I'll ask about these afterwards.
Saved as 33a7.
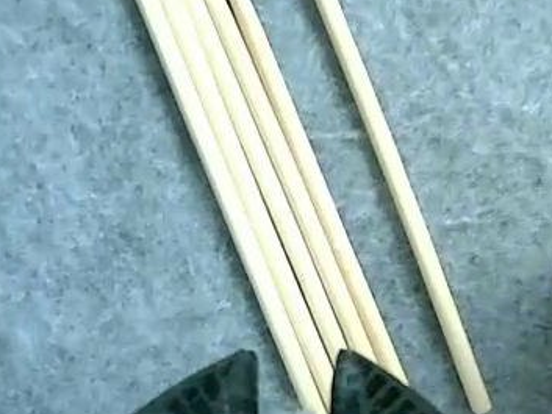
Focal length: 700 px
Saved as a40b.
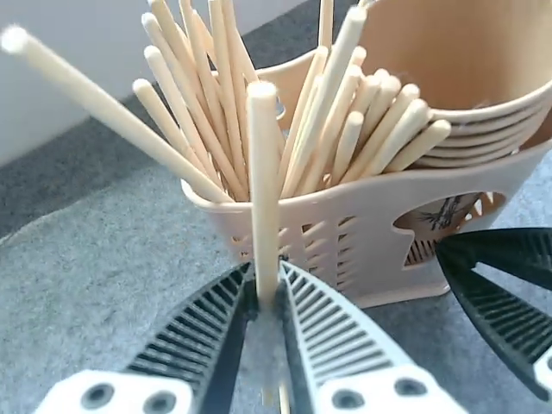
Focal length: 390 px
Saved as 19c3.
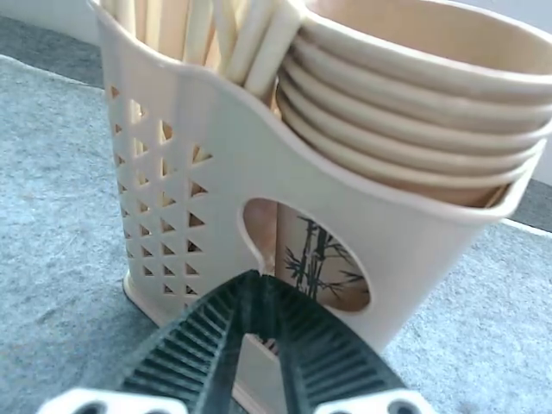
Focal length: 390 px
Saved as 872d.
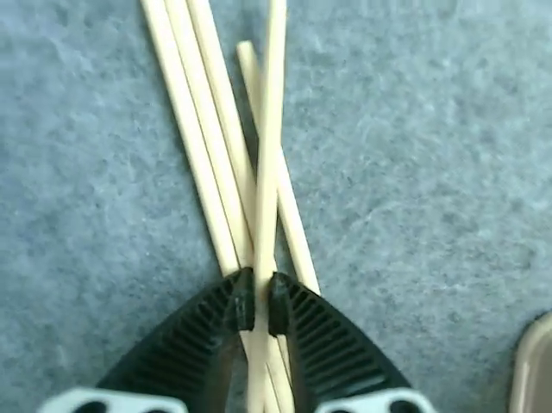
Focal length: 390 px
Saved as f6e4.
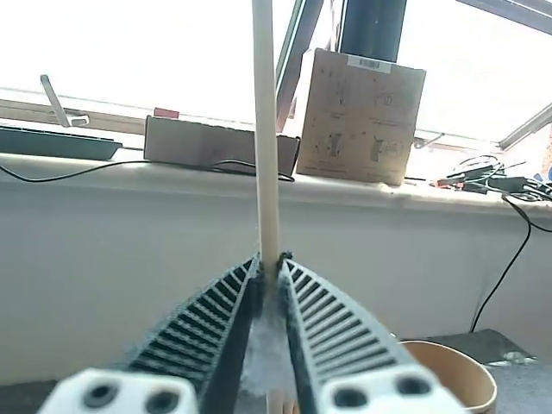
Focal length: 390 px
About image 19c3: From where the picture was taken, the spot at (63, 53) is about 0.42 m away.
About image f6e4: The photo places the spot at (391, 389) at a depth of 0.07 m.
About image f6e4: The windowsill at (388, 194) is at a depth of 0.58 m.
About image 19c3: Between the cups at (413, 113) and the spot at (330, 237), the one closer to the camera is the cups at (413, 113).
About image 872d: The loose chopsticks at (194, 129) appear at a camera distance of 0.11 m.
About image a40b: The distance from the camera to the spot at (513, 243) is 0.15 m.
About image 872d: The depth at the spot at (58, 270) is 0.12 m.
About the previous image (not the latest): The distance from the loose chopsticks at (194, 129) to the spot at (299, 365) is 0.07 m.
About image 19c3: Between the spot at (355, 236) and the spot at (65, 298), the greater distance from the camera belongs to the spot at (65, 298).
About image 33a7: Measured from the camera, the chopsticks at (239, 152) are 0.19 m away.
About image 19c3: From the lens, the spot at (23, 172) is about 0.28 m away.
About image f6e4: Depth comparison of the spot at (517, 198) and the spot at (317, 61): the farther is the spot at (517, 198).
